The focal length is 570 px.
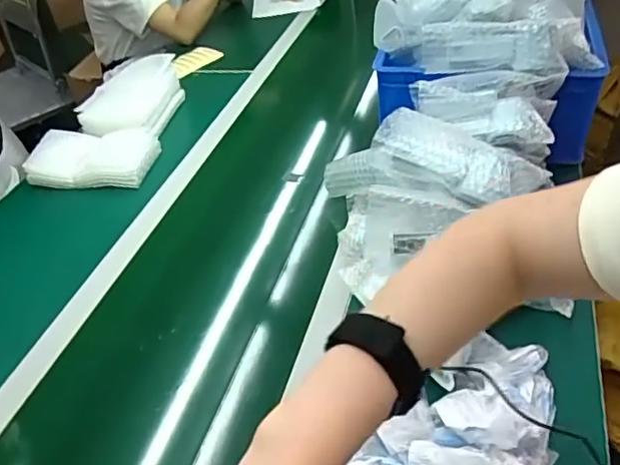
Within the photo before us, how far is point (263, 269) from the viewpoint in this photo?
151.6cm

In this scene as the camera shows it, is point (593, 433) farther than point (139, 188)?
No

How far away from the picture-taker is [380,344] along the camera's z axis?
32.3cm

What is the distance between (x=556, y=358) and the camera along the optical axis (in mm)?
649

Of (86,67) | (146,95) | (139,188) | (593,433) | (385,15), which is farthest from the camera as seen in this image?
(86,67)

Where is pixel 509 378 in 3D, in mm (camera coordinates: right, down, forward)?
(216, 158, 619)

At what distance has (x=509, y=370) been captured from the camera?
0.625m

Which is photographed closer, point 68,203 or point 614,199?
point 614,199

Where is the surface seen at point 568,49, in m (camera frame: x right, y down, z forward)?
(0.355, -0.251, 0.785)

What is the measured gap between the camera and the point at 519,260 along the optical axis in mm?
342

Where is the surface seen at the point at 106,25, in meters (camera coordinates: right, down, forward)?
(-0.571, -0.580, 1.600)

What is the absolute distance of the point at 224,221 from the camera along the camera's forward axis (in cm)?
165.9

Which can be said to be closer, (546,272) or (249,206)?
(546,272)

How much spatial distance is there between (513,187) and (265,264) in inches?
36.65

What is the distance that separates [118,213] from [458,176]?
0.652 meters

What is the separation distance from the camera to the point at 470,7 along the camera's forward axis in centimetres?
86.5

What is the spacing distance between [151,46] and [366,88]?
0.730 meters

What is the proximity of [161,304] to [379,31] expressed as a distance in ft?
3.280

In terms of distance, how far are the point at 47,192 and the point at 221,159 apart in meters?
0.578

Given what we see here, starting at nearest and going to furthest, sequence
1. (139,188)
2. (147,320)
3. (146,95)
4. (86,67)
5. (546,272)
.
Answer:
(546,272)
(139,188)
(146,95)
(147,320)
(86,67)

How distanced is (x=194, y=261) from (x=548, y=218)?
137.8 cm

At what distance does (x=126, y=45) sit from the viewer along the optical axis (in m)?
1.669

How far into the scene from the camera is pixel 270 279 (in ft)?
4.966
